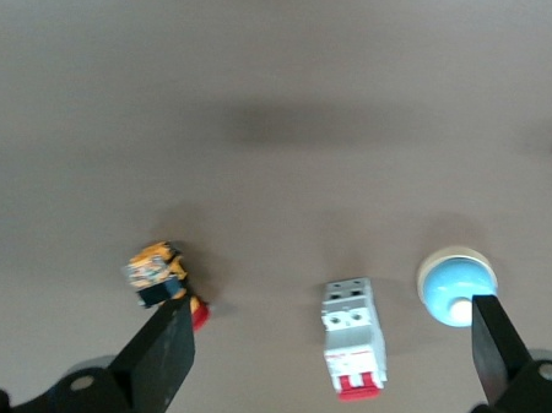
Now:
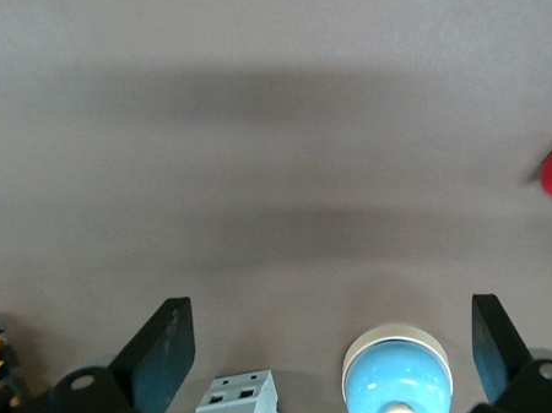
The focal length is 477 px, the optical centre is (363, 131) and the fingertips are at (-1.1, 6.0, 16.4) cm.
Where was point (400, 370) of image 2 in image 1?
[461, 277]
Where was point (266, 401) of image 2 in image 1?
[370, 298]
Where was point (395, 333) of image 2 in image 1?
[456, 253]
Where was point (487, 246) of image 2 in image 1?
[523, 195]
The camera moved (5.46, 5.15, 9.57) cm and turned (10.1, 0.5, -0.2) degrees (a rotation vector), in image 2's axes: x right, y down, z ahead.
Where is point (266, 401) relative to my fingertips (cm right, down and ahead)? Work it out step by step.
Match in image 1: (370, 298)
Lens distortion: small
With the camera's turn undone = (370, 298) rotated by (-10.1, -0.5, 0.2) degrees = (365, 400)
Parallax in x = 365 − 266 = 99 px
Pixels from centre = 365 − 363 = 2 px
Depth = (focal length × move right − pixels from centre × move ahead) / parallax = (477 × 5.46 − 2 × 9.57) / 99 = (2604.42 − 19.14) / 99 = 2585.28 / 99 = 26.1 cm
Right of the camera ≈ -5.3 cm
Down from the camera ≈ 15.0 cm
Offset = (right, down, depth) − fingertips = (-5.3, 15.0, 26.1) − (-1.1, 6.0, 16.4) = (-4.2, 9.0, 9.7) cm
If I closed now, would that point be between the fingertips? no
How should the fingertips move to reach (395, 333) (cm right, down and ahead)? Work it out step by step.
Match in image 1: (456, 253)
Lens distortion: small
With the camera's turn undone = (456, 253) rotated by (-10.1, -0.5, 0.2) degrees = (457, 348)
Parallax in x = 457 − 395 = 62 px
Pixels from centre = 457 − 363 = 94 px
Depth = (focal length × move right − pixels from centre × move ahead) / parallax = (477 × 5.46 − 94 × 9.57) / 62 = (2604.42 − 899.58) / 62 = 1704.84 / 62 = 27.5 cm
Right of the camera = (x − centre x) × depth / focal length = (395 − 363) × 27.5 / 477 = 1.8 cm
Down from the camera = (y − centre y) × depth / focal length = (333 − 131) × 27.5 / 477 = 11.6 cm
Offset = (right, down, depth) − fingertips = (1.8, 11.6, 27.5) − (-1.1, 6.0, 16.4) = (2.9, 5.6, 11.1) cm
If I closed now, would that point be between the fingertips? no
